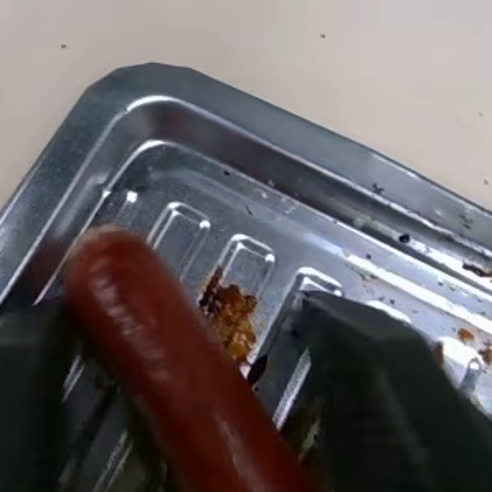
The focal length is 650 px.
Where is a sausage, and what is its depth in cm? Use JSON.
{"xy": [208, 436], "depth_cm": 8.4}
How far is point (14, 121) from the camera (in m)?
0.12
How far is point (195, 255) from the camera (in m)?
0.11
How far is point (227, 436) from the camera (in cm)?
8.4
